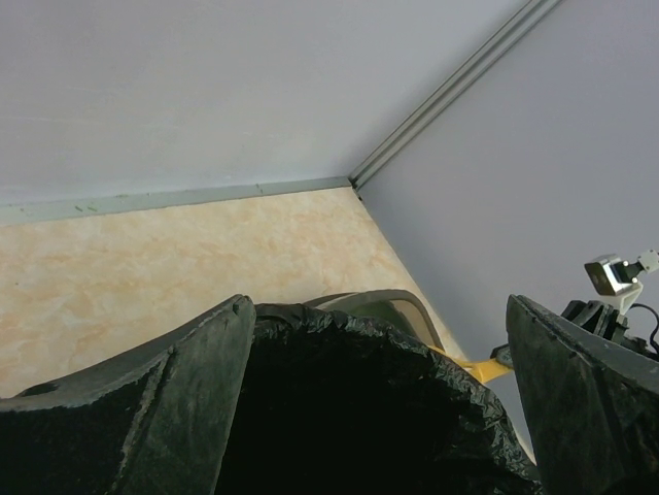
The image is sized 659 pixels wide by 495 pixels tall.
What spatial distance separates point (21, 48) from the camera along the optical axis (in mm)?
340

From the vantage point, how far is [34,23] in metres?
0.329

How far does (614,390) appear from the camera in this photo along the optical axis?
7.6 cm

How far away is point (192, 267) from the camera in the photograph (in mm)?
526

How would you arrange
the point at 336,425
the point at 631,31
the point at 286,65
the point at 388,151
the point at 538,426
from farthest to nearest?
the point at 388,151 > the point at 631,31 > the point at 286,65 > the point at 336,425 > the point at 538,426

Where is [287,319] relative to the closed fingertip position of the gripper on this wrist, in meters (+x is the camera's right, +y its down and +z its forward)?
(-0.034, 0.012, 0.052)

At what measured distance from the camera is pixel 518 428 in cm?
70.6

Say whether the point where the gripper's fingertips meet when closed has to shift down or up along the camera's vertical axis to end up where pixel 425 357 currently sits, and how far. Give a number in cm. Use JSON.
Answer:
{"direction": "down", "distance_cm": 4.1}

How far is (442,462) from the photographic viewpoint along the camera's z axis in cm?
24.6

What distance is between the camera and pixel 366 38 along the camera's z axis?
1.815ft

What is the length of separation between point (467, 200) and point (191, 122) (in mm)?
519

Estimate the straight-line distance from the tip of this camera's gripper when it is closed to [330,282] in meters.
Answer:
0.520

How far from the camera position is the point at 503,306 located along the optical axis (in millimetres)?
815

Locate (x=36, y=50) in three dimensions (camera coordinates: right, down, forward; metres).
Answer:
(-0.213, -0.144, 0.347)

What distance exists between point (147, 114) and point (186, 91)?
46mm

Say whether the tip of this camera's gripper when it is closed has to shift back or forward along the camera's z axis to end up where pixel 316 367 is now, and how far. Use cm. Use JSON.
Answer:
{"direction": "forward", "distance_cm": 6.9}

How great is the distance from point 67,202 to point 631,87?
0.773 m

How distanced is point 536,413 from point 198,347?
0.090 meters

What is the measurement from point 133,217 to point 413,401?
1.300 ft

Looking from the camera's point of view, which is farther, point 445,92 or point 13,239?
point 445,92

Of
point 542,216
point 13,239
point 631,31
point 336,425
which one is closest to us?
point 336,425

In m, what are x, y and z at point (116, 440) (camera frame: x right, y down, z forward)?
(-0.034, 0.031, 0.075)

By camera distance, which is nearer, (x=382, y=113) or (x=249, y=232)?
(x=249, y=232)

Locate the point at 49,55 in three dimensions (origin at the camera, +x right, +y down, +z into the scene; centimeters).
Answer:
(-20.9, -14.4, 35.5)

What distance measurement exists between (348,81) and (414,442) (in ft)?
1.648

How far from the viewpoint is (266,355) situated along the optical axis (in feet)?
0.637
